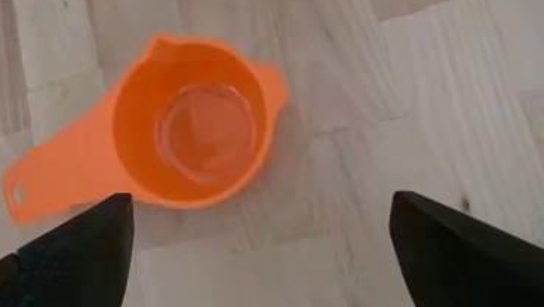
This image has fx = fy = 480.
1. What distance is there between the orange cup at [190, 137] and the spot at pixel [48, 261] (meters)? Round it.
~0.17 meters
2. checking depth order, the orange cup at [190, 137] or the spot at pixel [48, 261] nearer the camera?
the spot at pixel [48, 261]
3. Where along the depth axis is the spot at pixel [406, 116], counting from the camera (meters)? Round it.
~0.23 meters
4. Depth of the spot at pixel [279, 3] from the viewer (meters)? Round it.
~0.24 meters
